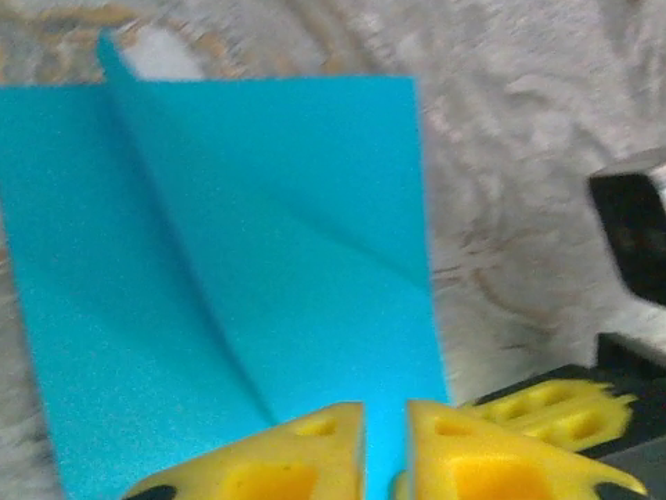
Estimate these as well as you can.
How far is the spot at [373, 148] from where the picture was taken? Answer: Approx. 5.6 inches.
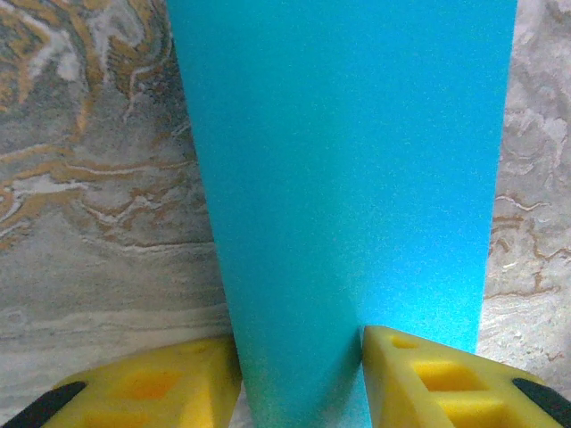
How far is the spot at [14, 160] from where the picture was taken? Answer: Approx. 2.4 inches.
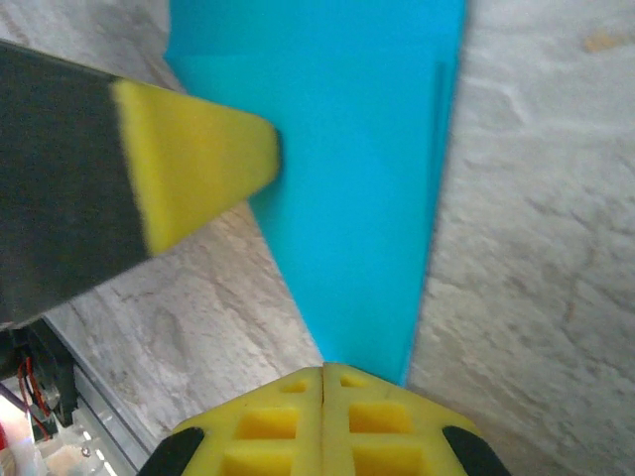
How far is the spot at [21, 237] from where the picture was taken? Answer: Approx. 2.9 inches.
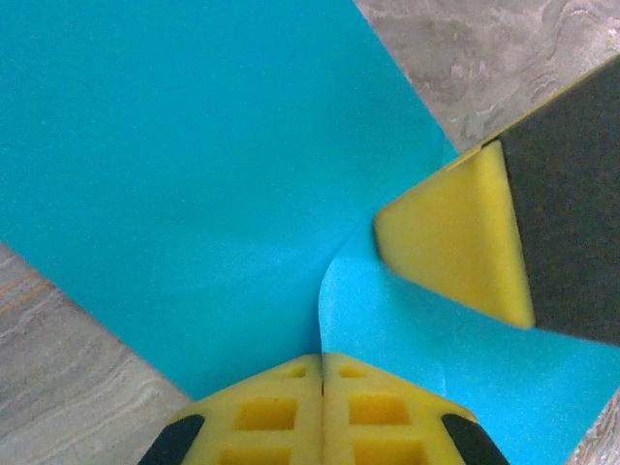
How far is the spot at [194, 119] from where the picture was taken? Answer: Approx. 3.3 inches.
